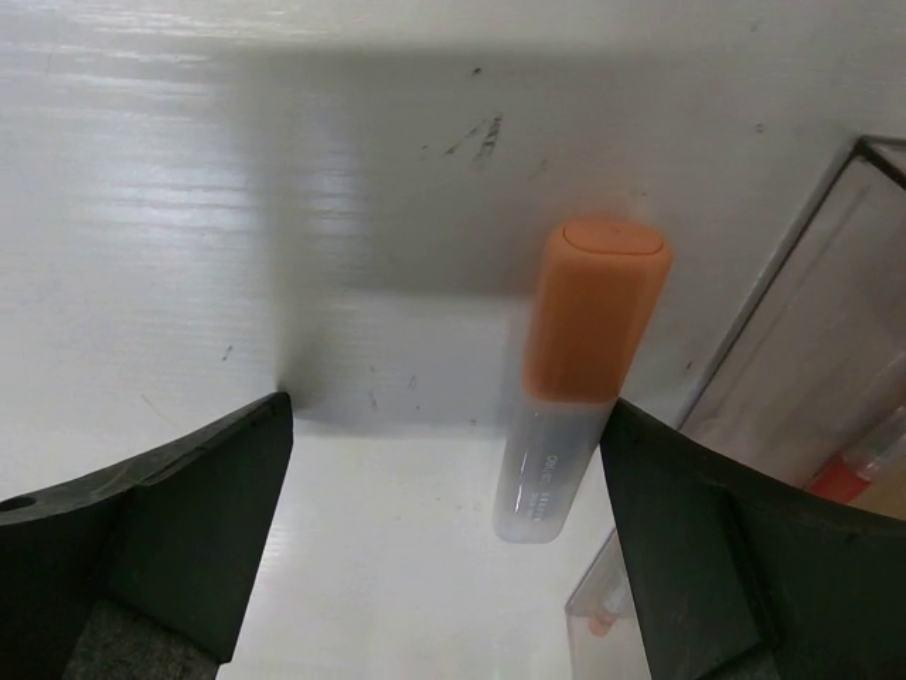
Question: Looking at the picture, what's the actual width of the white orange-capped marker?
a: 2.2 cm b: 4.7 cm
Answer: a

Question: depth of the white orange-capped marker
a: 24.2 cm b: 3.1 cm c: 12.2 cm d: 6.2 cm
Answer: c

